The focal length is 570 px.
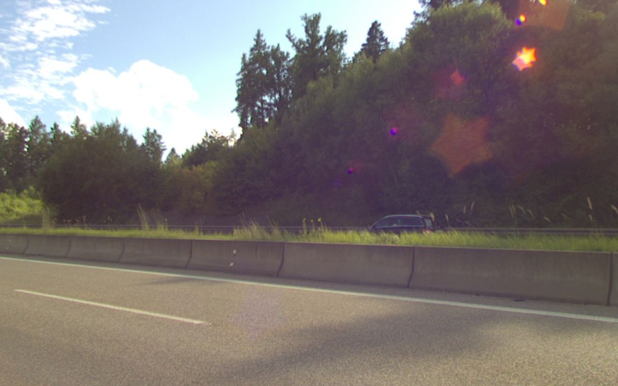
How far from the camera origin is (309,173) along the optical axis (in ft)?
153

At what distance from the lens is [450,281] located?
34.5 feet

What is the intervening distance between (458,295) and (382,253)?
205 cm

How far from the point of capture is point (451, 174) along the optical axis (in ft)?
119

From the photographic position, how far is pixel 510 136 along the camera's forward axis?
30.9 meters

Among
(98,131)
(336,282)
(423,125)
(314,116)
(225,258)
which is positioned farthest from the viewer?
(98,131)

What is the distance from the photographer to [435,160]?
34.6 meters

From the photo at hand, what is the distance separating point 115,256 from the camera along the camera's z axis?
710 inches

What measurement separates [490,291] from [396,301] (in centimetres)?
177

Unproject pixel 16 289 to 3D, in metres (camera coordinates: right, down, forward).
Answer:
(-6.18, 1.98, 11.83)

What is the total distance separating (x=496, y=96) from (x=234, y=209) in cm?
2572

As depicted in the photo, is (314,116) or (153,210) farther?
(153,210)

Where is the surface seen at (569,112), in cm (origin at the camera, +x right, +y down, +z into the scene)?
(1443, -433, 3186)

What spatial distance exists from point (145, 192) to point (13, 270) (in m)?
44.6

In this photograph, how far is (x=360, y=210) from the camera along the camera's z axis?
135 ft

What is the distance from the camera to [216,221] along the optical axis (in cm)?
5025

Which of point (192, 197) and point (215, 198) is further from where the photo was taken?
point (192, 197)

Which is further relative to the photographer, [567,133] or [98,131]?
[98,131]

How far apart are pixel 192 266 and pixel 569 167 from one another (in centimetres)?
2293

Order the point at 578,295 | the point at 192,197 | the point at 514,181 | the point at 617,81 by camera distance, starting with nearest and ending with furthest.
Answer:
the point at 578,295, the point at 617,81, the point at 514,181, the point at 192,197

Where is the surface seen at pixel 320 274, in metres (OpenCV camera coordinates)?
(0.25, 1.75, 12.47)

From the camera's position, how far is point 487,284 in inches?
396

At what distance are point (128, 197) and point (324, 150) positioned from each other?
28863mm
